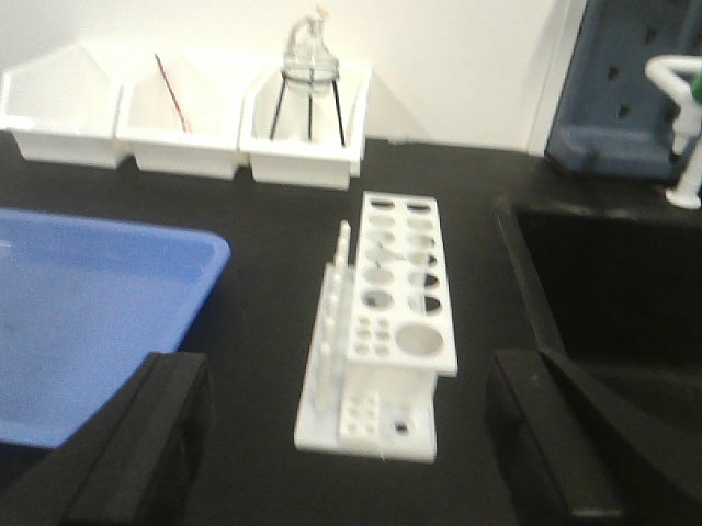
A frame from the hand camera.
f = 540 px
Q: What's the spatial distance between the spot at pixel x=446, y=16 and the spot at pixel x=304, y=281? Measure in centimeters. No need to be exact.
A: Around 49 centimeters.
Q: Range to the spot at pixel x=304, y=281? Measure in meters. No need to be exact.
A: Around 0.55 meters.
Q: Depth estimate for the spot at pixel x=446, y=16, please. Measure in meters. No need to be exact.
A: Around 0.80 meters.
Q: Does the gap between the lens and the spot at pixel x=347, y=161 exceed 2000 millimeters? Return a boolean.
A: False
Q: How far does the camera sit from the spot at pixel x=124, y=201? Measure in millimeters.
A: Around 665 millimeters.
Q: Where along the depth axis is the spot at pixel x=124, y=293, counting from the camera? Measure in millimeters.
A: Around 514 millimeters.
